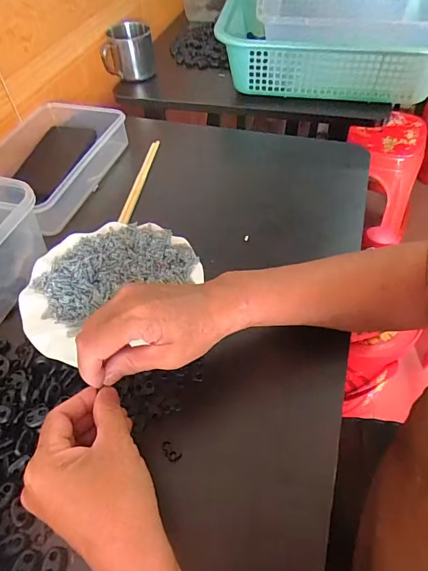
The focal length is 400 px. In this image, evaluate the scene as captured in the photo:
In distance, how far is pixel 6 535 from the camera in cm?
29.7

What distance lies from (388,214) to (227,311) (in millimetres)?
1130

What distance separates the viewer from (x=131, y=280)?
16.79 inches

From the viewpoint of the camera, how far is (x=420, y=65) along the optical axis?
1.964ft

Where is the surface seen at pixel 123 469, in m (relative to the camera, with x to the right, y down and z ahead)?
(-0.057, 0.115, 0.252)

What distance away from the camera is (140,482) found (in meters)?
0.253

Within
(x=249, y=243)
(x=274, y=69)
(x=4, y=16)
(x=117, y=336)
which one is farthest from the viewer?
(x=274, y=69)

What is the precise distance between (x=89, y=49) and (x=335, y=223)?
22.24 inches

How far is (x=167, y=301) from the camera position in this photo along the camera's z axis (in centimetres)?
29.6

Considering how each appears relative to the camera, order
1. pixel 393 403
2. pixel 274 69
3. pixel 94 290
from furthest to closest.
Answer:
pixel 393 403 → pixel 274 69 → pixel 94 290

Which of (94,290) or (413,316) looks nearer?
(413,316)

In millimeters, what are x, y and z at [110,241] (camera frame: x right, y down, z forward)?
(-115, -50, 447)

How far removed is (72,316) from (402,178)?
1100mm

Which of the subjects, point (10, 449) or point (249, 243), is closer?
point (10, 449)

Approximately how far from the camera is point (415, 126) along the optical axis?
3.928ft

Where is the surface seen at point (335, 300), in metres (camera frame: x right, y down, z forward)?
(0.104, 0.013, 0.344)

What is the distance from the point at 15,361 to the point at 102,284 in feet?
0.364

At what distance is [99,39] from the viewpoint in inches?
29.10

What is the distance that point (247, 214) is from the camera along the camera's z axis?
50.2 cm

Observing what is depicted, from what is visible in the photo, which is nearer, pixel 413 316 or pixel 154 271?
pixel 413 316

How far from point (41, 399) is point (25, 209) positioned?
0.206m

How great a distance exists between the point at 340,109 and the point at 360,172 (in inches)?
7.23

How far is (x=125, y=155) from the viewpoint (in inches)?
24.49
